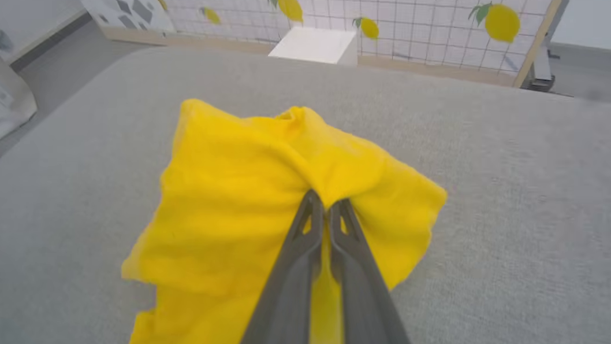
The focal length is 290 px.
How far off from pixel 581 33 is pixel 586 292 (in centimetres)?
89.4

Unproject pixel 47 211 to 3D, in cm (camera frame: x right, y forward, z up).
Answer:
(-28.1, 31.5, -4.3)

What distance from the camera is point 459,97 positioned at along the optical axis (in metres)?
0.307

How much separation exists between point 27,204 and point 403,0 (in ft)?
2.697

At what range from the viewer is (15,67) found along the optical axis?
140.6 centimetres

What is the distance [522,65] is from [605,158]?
59.8 cm

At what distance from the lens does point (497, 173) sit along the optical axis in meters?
0.239

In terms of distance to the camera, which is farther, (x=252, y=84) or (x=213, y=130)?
(x=252, y=84)

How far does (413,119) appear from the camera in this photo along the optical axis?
0.295m

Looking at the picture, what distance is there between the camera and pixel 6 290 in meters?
0.275

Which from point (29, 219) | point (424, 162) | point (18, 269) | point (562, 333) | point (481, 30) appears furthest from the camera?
point (481, 30)

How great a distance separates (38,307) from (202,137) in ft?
0.890

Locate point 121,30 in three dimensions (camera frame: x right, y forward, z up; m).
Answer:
(-0.826, 1.295, 0.639)

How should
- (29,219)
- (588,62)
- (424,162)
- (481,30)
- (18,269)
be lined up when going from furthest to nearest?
(588,62) > (481,30) > (29,219) > (18,269) > (424,162)

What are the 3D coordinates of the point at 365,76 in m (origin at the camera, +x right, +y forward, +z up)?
(0.077, 0.356, 0.120)

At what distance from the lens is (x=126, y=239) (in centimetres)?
26.9

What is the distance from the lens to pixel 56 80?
127.4cm

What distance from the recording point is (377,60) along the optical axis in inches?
33.81

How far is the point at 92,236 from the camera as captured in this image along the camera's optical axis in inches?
11.05

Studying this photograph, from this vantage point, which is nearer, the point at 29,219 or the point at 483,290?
the point at 483,290

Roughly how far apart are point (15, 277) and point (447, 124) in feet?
1.490

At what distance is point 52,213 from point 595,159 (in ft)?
1.748

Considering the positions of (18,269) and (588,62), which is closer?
(18,269)
